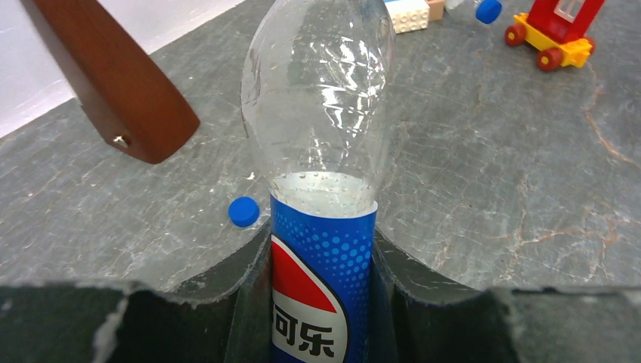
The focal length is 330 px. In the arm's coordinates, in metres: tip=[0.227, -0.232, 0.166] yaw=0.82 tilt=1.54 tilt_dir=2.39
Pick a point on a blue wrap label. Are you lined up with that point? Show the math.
Blue wrap label: at (321, 246)
Going straight down, the gripper lands at: (321, 223)
Offset right in the image ≈ 0.008 m
Offset up in the image ≈ -0.039 m
Image right, in the arm's axes = (cos(yaw), sin(yaw)) = (cos(0.82), sin(0.82)) = (0.682, 0.731)
Image up, in the arm's axes = (-sin(yaw), cos(yaw)) = (-0.731, 0.682)
Move = offset right × image right + offset up × image up = 0.008 × (0.682, 0.731) + (-0.039) × (-0.731, 0.682) = (0.034, -0.021) m
Target = tip + move = (0.227, -0.232) + (0.034, -0.021) = (0.261, -0.253) m
Length of the move = √(0.034² + (-0.021)²) = 0.040 m
Lined up (within 0.02 m)? 0.040 ≥ 0.02, so no
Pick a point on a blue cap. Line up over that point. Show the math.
Blue cap: at (243, 211)
Going straight down, the gripper lands at: (321, 223)
Offset right in the image ≈ -0.098 m
Offset up in the image ≈ 0.102 m
Image right, in the arm's axes = (cos(yaw), sin(yaw)) = (cos(0.82), sin(0.82)) = (0.682, 0.731)
Image up, in the arm's axes = (-sin(yaw), cos(yaw)) = (-0.731, 0.682)
Move = offset right × image right + offset up × image up = -0.098 × (0.682, 0.731) + 0.102 × (-0.731, 0.682) = (-0.141, -0.002) m
Target = tip + move = (0.227, -0.232) + (-0.141, -0.002) = (0.086, -0.234) m
Length of the move = √((-0.141)² + (-0.002)²) = 0.141 m
Lined up before moving (within 0.02 m)? 0.141 ≥ 0.02, so no
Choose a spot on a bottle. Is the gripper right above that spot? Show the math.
Bottle: at (317, 124)
Going straight down, the gripper lands at: (321, 223)
Offset right in the image ≈ 0.010 m
Offset up in the image ≈ -0.014 m, after correcting for the viewing angle (in raw pixels, the point is above the landing spot)
Image right, in the arm's axes = (cos(yaw), sin(yaw)) = (cos(0.82), sin(0.82)) = (0.682, 0.731)
Image up, in the arm's axes = (-sin(yaw), cos(yaw)) = (-0.731, 0.682)
Move = offset right × image right + offset up × image up = 0.010 × (0.682, 0.731) + (-0.014) × (-0.731, 0.682) = (0.017, -0.002) m
Target = tip + move = (0.227, -0.232) + (0.017, -0.002) = (0.244, -0.234) m
Length of the move = √(0.017² + (-0.002)²) = 0.017 m
Lined up (within 0.02 m)? 0.017 < 0.02, so yes
